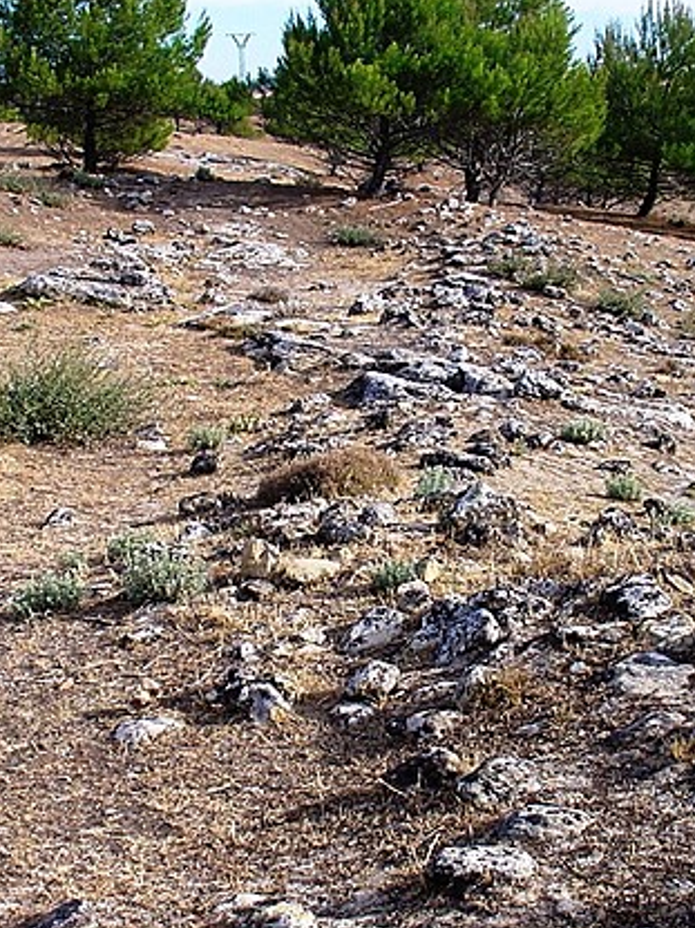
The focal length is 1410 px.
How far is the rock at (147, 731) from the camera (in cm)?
545.3
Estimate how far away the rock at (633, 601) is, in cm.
597.3
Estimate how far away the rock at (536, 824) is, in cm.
430.9
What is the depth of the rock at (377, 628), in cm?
619.9
